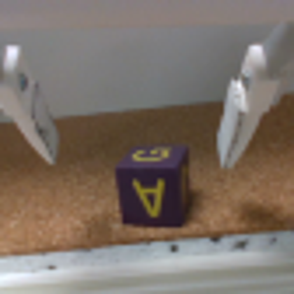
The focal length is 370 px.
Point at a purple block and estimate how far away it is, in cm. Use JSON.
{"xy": [152, 180], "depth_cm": 19.1}
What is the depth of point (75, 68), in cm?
46.1
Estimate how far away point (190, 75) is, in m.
0.463
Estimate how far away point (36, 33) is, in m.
0.448
